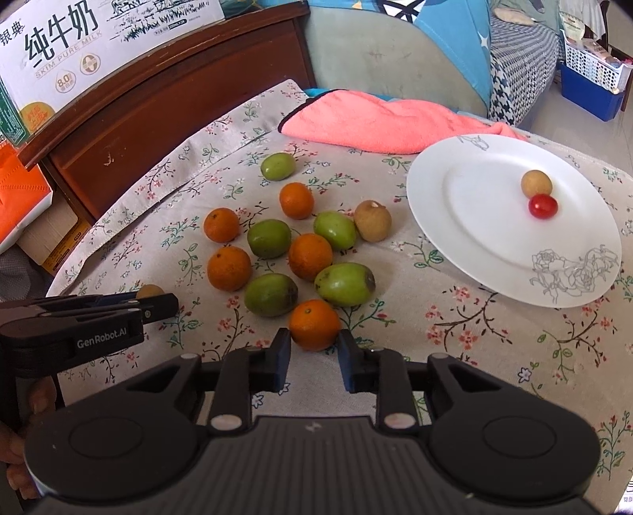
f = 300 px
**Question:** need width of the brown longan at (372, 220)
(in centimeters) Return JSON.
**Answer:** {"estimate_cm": 2.7}

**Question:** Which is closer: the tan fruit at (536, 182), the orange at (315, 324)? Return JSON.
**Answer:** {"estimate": "orange"}

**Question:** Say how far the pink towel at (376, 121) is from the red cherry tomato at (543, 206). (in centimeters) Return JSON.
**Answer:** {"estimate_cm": 19.7}

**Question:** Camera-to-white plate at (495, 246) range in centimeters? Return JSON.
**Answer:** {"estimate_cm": 18.7}

